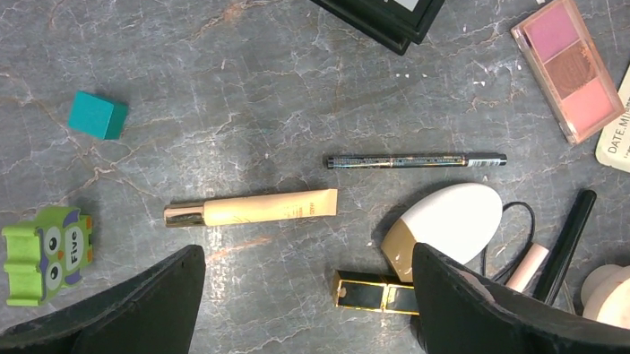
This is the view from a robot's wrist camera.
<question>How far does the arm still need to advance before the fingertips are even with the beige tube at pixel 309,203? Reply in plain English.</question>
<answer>Only counting the approach direction, the beige tube at pixel 309,203 is forward of the fingertip plane by 9.9 centimetres.</answer>
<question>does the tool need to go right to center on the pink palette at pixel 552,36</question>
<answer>yes</answer>
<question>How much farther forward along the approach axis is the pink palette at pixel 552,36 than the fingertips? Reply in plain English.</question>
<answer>Projected onto the approach axis, the distance from the fingertips to the pink palette at pixel 552,36 comes to 19.8 centimetres.</answer>
